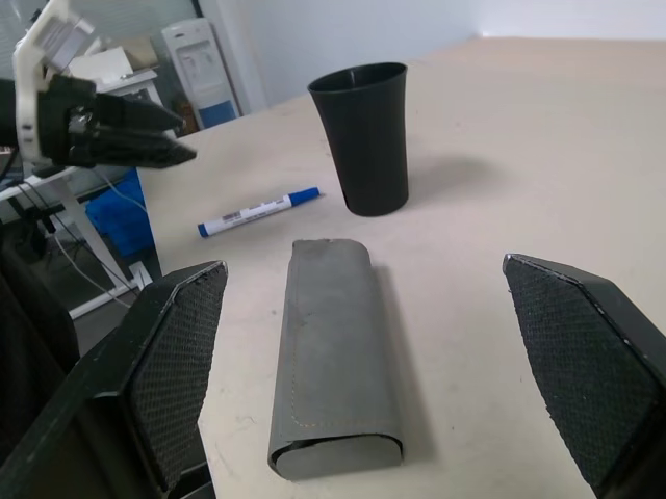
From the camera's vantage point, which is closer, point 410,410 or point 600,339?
point 600,339

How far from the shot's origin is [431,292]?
0.908 feet

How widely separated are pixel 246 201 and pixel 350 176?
6.12 inches

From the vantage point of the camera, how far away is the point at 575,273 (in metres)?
0.079

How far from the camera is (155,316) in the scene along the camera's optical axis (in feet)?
0.222

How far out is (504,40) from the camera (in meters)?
0.791

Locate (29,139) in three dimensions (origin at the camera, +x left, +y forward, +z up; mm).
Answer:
(225, 305, 82)

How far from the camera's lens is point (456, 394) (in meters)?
0.211

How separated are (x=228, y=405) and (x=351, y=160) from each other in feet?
0.697

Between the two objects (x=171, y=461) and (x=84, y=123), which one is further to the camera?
(x=84, y=123)

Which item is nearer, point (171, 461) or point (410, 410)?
point (171, 461)

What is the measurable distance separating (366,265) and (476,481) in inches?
5.81

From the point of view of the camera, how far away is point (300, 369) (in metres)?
0.208

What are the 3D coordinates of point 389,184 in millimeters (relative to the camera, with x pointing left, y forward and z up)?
(-54, 362, 56)

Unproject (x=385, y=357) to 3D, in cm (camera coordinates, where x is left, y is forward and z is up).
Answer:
(-3.0, 21.9, -5.8)

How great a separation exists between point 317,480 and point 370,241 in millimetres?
194

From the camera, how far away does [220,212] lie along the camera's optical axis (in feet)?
1.495

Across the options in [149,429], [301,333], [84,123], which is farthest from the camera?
[84,123]

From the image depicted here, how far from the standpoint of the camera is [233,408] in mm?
239

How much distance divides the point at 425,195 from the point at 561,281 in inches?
12.25

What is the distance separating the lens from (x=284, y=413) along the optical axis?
18.9cm

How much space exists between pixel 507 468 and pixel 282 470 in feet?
0.330

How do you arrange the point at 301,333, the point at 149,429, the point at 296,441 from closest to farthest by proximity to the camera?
the point at 149,429 → the point at 296,441 → the point at 301,333
